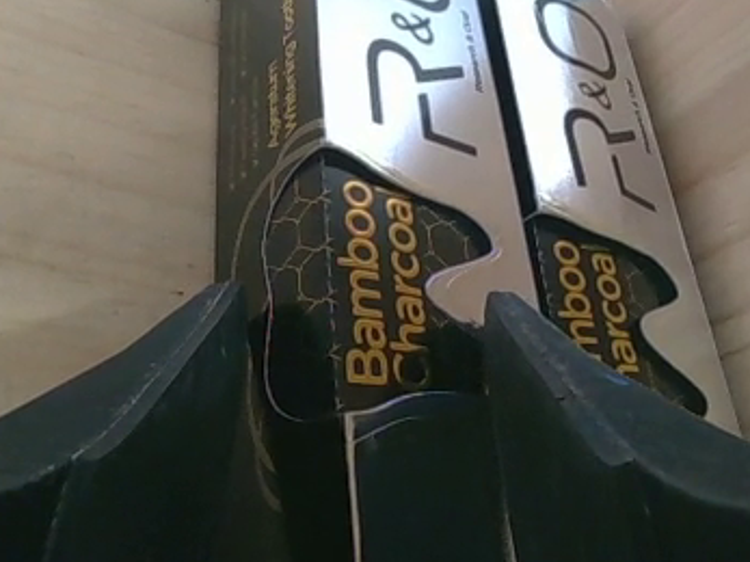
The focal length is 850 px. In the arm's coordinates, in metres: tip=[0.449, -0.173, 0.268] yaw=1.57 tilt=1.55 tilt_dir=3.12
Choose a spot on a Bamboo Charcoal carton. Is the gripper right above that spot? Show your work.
Bamboo Charcoal carton: at (344, 68)
Spot straight below the gripper: (362, 307)
Offset right in the picture ≈ -0.012 m
Offset up in the picture ≈ 0.041 m
Picture right, in the arm's axes = (cos(yaw), sin(yaw)) = (cos(1.57), sin(1.57)) = (0.001, 1.000)
Picture up, in the arm's axes = (-sin(yaw), cos(yaw)) = (-1.000, 0.001)
Move = offset right × picture right + offset up × picture up = -0.012 × (0.001, 1.000) + 0.041 × (-1.000, 0.001) = (-0.041, -0.012) m
Goal = tip + move = (0.449, -0.173) + (-0.041, -0.012) = (0.408, -0.185) m
Length of the move = √((-0.041)² + (-0.012)²) = 0.043 m
Lined up (within 0.02 m)? 0.043 ≥ 0.02, so no
